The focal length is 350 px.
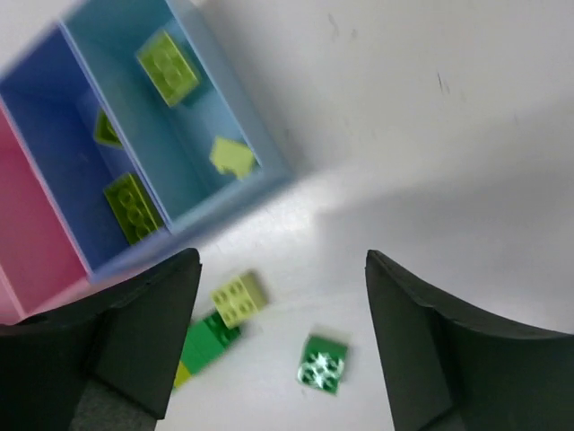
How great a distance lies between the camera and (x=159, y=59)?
0.883 ft

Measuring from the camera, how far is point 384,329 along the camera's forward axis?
11.8cm

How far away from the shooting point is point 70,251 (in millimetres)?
323

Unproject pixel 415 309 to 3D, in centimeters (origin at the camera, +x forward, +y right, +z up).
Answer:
(8.8, 3.0, -2.4)

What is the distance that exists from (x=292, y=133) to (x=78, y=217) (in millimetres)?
171

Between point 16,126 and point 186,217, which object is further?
point 16,126

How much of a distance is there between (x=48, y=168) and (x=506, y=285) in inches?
13.30

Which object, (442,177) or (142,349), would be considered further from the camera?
(442,177)

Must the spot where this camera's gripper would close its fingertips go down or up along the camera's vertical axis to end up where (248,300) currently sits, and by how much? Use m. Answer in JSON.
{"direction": "down", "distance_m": 0.048}

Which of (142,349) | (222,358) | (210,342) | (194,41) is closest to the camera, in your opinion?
(142,349)

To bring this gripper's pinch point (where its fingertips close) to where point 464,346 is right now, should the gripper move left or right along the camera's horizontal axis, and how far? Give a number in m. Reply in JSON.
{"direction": "right", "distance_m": 0.036}

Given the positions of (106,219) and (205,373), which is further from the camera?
(205,373)

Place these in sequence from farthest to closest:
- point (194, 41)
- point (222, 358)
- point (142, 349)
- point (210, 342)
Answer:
point (222, 358) > point (210, 342) > point (194, 41) > point (142, 349)

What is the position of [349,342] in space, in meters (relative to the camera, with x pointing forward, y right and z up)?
(0.271, 0.042, -0.100)

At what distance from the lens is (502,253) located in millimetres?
240

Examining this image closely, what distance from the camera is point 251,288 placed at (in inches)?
10.94

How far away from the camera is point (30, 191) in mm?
319

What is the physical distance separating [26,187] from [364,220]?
0.304 meters

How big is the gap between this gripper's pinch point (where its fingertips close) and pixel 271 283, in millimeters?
142

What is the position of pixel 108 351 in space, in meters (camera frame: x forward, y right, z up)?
(0.079, -0.042, -0.031)

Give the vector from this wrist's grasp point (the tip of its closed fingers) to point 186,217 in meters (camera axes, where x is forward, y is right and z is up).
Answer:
(0.067, -0.061, 0.016)

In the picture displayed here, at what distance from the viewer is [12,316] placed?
0.356m

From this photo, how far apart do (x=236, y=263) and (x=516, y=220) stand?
0.209 metres

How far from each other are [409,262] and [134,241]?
8.65 inches

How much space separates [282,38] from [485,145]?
16.9 cm

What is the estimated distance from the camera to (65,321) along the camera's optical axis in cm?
7.4

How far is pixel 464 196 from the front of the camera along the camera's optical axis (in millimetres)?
244
